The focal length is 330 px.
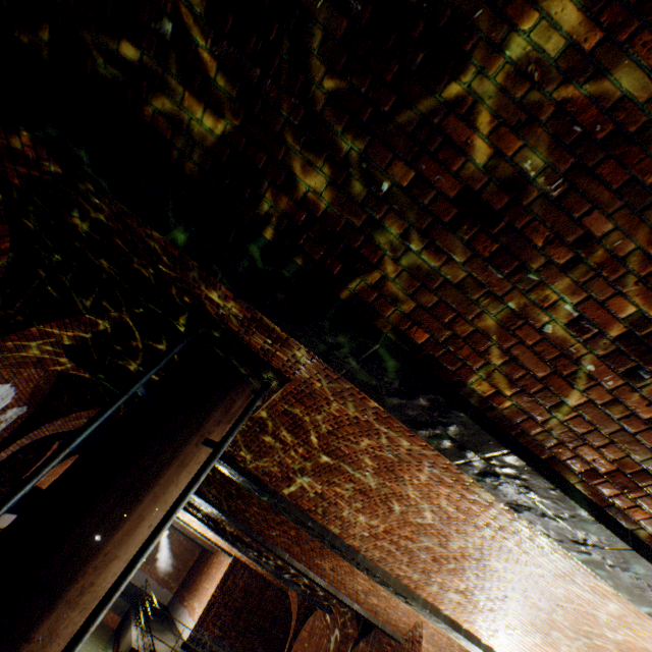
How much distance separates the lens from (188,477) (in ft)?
11.2

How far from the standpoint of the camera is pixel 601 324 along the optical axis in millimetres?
1886

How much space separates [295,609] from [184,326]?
19836 millimetres

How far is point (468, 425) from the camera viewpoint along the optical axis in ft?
7.89

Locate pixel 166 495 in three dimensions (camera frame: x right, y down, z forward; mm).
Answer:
(-1550, 1649, 3170)

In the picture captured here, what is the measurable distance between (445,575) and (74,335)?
7725 millimetres

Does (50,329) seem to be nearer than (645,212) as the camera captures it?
No

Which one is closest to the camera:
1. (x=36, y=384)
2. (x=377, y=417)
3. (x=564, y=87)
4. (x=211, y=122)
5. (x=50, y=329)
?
(x=564, y=87)

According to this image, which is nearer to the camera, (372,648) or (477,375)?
(477,375)

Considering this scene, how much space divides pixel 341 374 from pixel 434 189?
5.01ft

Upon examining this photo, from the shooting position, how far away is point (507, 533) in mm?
3861

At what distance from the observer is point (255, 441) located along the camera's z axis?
5.62 metres

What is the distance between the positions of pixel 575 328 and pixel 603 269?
1.24 ft

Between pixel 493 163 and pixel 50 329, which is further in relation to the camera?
pixel 50 329

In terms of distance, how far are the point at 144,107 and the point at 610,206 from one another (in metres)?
2.74

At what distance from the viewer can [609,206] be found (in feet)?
5.21

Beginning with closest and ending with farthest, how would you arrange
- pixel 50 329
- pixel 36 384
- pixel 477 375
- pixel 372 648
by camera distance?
pixel 477 375, pixel 50 329, pixel 36 384, pixel 372 648

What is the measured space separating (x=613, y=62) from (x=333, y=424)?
3.90 meters

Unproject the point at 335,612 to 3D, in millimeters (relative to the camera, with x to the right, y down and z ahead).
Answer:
(413, 12247, 13922)

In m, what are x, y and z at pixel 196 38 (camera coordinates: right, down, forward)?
(-0.72, -1.60, 1.81)

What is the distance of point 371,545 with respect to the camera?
614cm

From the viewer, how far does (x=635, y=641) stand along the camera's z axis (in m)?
4.29

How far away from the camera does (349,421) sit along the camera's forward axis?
12.8 feet
